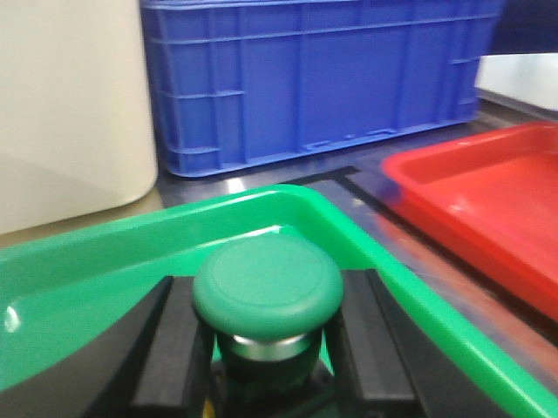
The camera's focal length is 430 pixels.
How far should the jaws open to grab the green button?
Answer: approx. 37mm
